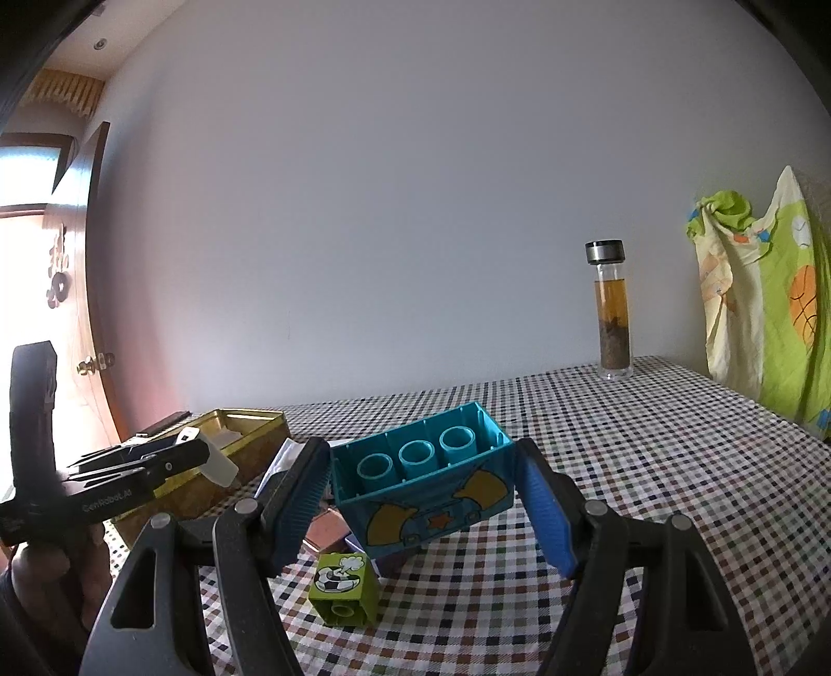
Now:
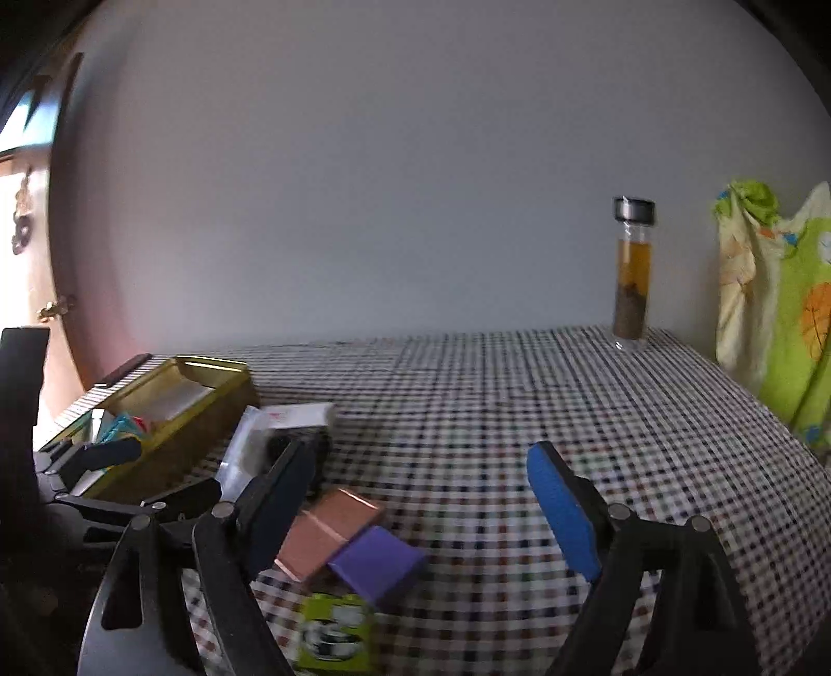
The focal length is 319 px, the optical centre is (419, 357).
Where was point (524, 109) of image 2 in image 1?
[501, 178]
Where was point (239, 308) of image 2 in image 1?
[272, 372]
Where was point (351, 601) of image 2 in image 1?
[356, 555]
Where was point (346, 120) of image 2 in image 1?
[354, 206]
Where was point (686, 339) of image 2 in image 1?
[678, 360]
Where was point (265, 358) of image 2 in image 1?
[299, 414]
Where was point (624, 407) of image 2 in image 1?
[604, 424]
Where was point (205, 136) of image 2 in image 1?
[234, 219]
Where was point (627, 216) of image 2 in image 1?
[598, 258]
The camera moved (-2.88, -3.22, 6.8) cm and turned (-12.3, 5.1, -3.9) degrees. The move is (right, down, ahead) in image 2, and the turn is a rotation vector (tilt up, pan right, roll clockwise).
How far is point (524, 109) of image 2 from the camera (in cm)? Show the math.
In image 1: (501, 178)
Lens distortion: too large to triangulate
Depth by eye ≈ 34.6 cm
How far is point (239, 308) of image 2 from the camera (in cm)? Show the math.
In image 1: (272, 372)
Lens distortion: too large to triangulate
Depth by eye ≈ 51.9 cm
